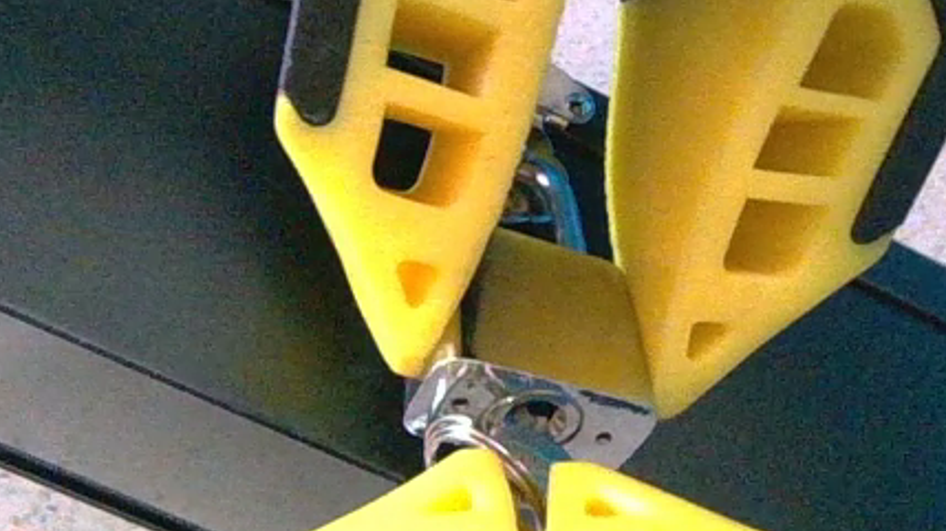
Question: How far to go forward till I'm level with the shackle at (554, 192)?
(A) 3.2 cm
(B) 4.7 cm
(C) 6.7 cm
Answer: (C) 6.7 cm

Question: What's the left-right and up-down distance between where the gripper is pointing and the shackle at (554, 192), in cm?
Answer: right by 0.4 cm, up by 0.4 cm

